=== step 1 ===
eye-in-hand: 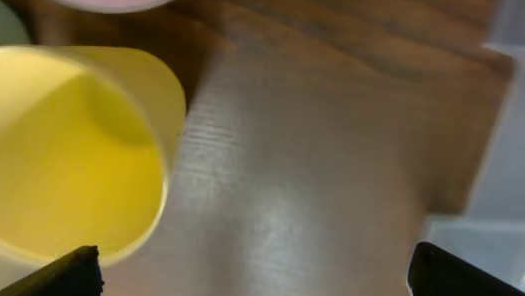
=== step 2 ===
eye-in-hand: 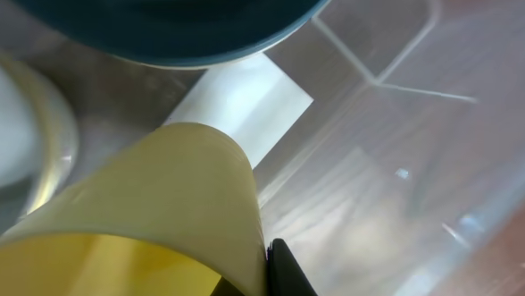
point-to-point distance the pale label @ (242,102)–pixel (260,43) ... 3.7 inches
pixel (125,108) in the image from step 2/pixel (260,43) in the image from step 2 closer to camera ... Pixel (260,43) in the image from step 2
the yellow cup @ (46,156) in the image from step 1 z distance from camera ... 5.2 inches
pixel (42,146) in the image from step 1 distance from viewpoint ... 5.2 inches
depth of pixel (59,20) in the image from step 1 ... 6.2 inches
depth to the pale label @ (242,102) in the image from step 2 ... 8.3 inches
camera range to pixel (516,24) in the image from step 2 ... 8.9 inches
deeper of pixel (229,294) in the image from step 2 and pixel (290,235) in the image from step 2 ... Pixel (290,235) in the image from step 2
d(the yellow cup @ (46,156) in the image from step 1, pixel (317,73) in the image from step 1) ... 5.3 inches
